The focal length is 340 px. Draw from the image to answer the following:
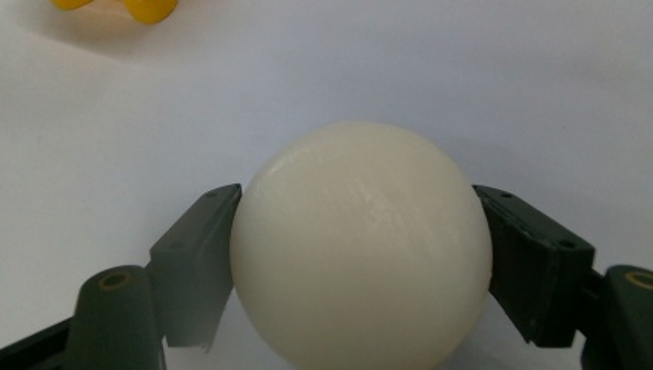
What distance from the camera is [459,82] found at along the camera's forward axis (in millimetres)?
151

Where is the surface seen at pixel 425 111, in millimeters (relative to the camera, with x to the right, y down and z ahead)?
(44, -32, 149)

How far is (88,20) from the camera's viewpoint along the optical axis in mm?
199

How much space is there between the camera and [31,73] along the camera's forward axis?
190 mm

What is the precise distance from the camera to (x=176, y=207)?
5.88 inches

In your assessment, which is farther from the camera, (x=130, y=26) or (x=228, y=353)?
(x=130, y=26)

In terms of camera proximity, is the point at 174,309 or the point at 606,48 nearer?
the point at 174,309

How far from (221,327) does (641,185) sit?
0.170 meters

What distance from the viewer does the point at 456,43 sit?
0.519ft

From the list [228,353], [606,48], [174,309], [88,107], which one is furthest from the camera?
[88,107]

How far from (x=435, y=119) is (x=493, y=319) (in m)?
0.083

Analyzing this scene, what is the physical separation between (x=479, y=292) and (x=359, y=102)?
104mm

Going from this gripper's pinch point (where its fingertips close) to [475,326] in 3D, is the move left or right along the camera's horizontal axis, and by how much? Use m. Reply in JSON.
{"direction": "right", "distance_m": 0.044}

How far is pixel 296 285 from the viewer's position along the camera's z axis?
2.74 inches

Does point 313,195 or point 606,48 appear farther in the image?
point 606,48

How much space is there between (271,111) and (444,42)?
89 mm

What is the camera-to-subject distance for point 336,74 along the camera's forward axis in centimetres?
16.1

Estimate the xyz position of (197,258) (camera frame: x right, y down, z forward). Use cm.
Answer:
(-2.5, 1.4, 6.6)

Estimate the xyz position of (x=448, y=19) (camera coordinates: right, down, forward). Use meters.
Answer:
(0.060, -0.081, 0.164)

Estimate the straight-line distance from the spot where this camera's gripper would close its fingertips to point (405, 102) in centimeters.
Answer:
6.5

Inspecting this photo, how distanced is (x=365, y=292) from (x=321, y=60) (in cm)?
12.9

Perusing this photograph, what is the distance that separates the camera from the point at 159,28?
189 millimetres

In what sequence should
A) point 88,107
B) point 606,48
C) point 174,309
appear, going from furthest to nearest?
point 88,107, point 606,48, point 174,309

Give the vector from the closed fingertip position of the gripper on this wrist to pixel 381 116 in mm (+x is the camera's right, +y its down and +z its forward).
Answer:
(16, -37, 39)

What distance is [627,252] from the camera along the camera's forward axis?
12.0cm

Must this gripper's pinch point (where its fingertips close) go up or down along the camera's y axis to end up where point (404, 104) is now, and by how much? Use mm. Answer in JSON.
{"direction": "up", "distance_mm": 43}

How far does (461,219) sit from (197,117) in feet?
0.447
